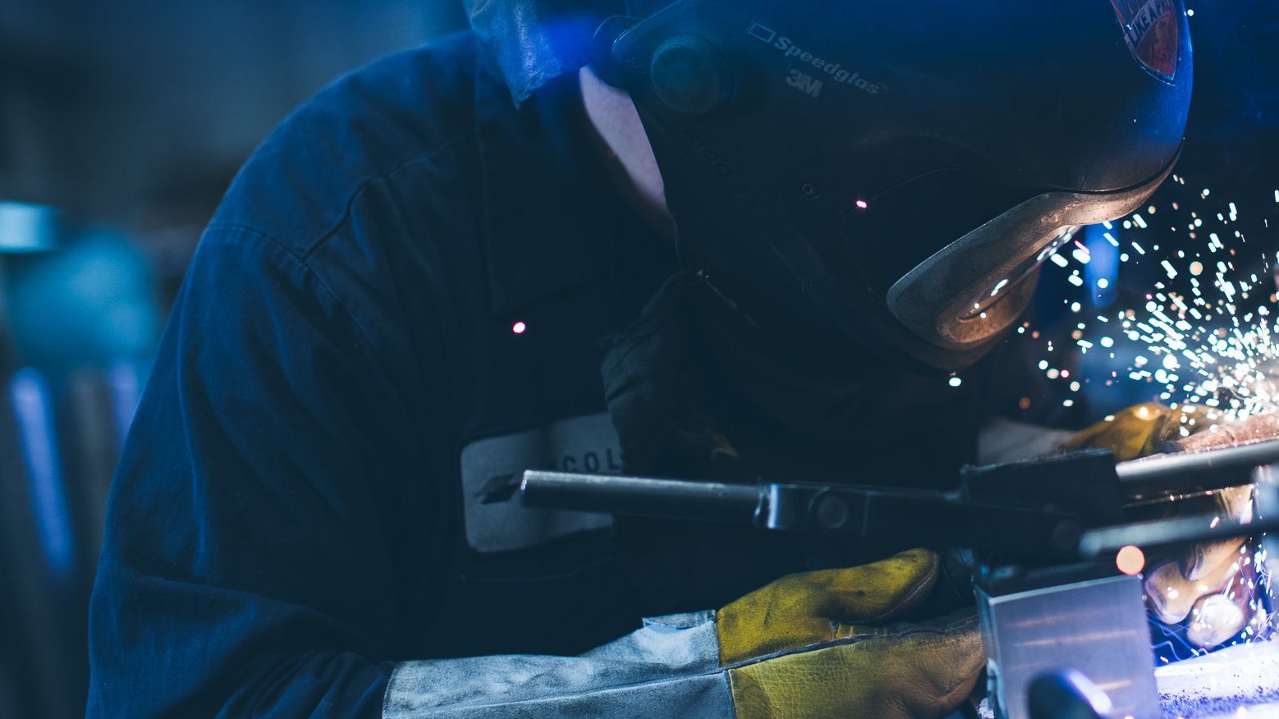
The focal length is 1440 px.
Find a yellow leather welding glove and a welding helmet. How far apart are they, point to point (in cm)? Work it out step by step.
Yellow leather welding glove: at (837, 678), depth ≈ 65.8 cm
Welding helmet: at (910, 134), depth ≈ 64.6 cm
Difference across the image ≈ 24.9 cm
Depth difference = 65.8 − 64.6 = 1.2 cm
Distance = √(difference across the image² + depth difference²) = √(24.9² + 1.2²) = 24.9 cm
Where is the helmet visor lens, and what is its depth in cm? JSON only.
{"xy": [997, 267], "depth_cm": 67.8}
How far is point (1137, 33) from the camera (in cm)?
64.5
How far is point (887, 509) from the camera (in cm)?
58.3
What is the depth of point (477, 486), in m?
0.785
